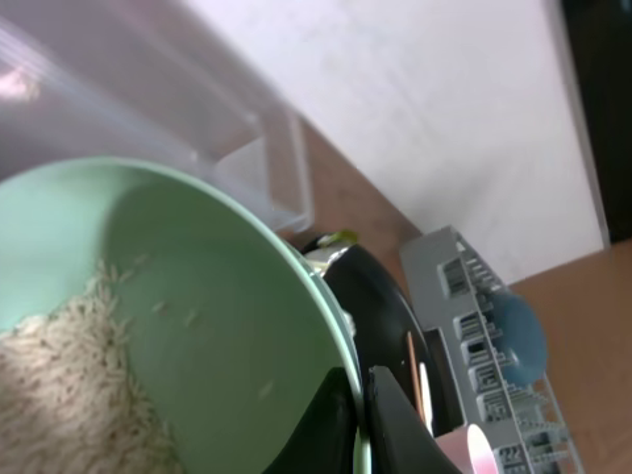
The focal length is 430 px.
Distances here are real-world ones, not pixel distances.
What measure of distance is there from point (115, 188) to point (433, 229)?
87.1 cm

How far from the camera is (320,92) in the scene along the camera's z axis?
61.2 centimetres

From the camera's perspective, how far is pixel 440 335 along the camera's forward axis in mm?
650

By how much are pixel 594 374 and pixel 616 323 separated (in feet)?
0.47

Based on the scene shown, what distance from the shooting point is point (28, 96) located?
0.28m

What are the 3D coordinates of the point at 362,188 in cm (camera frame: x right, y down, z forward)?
(8.1, -8.2, 72.5)

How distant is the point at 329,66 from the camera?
579 mm

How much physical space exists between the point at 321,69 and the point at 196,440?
1.763 ft

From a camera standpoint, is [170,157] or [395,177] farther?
[395,177]

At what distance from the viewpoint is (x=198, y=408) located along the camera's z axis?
0.428ft

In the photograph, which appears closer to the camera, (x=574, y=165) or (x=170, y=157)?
(x=170, y=157)

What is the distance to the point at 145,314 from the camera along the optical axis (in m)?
0.13

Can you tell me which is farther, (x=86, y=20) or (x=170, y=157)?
(x=170, y=157)

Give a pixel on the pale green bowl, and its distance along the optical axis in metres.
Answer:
(136, 312), 0.133 metres

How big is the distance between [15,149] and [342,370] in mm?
202

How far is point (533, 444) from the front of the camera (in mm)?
874

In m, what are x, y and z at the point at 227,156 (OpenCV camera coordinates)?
(-0.075, -0.070, 0.379)

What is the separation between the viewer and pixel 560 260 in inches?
44.08
